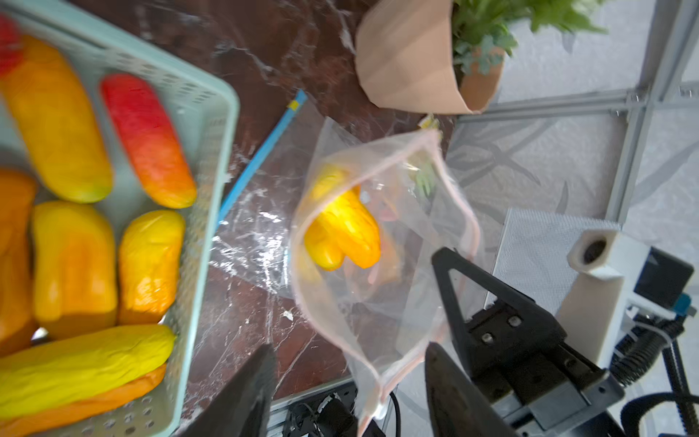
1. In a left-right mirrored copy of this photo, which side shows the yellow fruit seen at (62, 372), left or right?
right
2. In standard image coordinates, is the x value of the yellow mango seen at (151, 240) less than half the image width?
yes
